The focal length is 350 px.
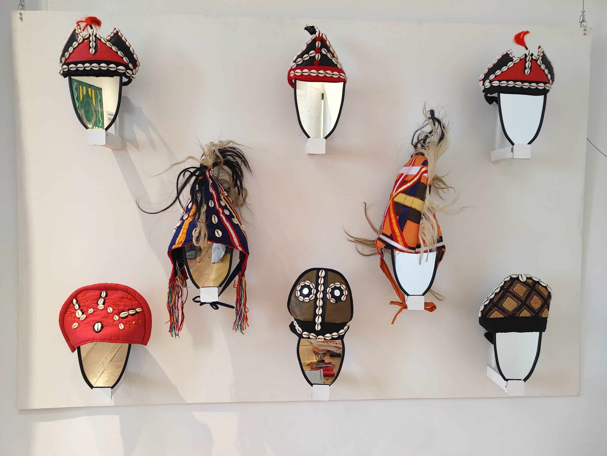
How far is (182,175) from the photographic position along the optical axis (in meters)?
1.10

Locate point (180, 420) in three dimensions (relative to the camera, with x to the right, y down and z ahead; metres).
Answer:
(-0.40, 0.62, 1.14)

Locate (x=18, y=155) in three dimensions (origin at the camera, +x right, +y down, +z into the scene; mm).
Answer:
(-861, -220, 1070)

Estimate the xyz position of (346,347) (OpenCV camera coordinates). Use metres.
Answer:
(0.14, 0.38, 1.13)

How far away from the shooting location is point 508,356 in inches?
41.9

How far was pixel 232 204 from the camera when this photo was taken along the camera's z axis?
1.06 meters

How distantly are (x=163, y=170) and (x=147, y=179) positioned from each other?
56 millimetres

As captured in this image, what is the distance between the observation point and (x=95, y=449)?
112cm

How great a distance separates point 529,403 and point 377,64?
1.23 metres

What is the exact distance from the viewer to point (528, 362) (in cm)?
107

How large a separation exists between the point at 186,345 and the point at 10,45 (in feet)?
3.47

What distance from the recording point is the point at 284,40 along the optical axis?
1085 millimetres

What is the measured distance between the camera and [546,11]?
1165 mm

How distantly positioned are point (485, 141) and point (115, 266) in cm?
123

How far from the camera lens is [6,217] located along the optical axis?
3.61 feet

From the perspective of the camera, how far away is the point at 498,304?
104 centimetres

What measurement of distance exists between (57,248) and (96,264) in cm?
12

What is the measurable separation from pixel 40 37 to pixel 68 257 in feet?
2.16
